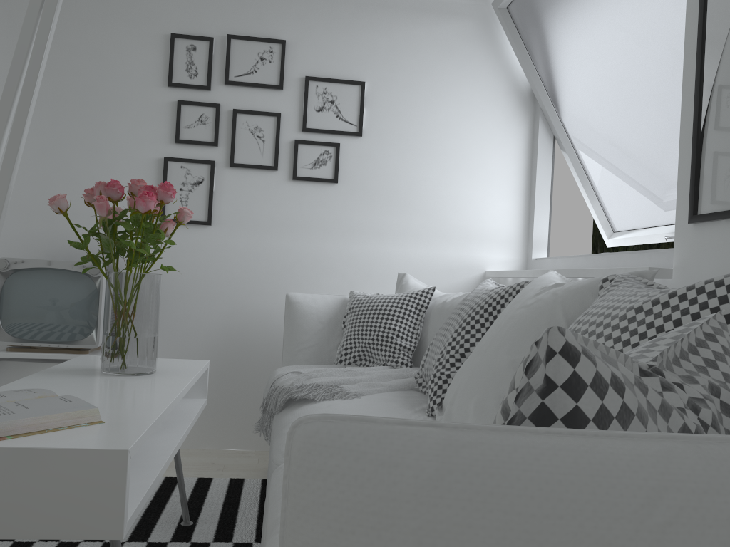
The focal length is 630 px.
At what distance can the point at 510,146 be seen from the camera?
317cm

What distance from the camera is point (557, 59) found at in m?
2.85

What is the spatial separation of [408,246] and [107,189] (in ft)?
5.15

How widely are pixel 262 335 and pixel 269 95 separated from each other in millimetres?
1153

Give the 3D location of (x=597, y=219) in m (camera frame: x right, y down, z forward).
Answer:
(1.15, -0.27, 3.13)

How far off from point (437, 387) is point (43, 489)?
43.0 inches

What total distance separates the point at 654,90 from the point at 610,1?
1.21 feet

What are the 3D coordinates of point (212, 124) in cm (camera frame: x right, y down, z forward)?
(-72, -70, 298)

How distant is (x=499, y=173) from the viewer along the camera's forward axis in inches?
125

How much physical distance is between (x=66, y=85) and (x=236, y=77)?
771 mm

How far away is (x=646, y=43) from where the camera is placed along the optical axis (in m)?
2.27

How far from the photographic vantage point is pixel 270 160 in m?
3.02

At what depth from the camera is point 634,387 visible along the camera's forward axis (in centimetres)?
44

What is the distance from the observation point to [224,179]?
2999mm

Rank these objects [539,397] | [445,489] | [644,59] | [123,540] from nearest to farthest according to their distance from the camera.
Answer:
[445,489] < [539,397] < [123,540] < [644,59]

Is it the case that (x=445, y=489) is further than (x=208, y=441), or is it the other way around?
(x=208, y=441)

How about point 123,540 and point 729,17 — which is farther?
point 123,540

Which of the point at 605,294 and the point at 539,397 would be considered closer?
the point at 539,397

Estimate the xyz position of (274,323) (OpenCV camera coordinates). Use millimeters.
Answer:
(-435, 237, 3024)

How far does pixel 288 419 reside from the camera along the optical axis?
1903 mm

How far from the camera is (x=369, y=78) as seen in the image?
3086 millimetres

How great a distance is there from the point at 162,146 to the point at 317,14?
3.21ft

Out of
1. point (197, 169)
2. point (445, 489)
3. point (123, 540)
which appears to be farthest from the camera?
point (197, 169)
